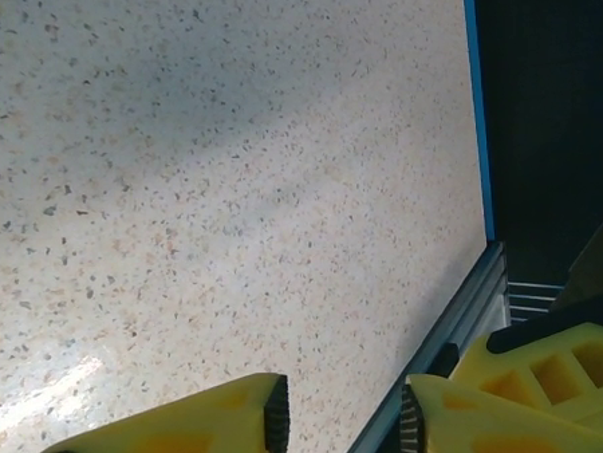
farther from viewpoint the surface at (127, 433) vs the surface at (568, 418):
The surface at (568, 418)
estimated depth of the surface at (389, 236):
0.403 m
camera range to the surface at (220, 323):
0.257 m
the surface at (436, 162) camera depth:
0.476 m
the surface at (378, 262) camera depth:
0.389 m
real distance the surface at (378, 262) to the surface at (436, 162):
0.139 m
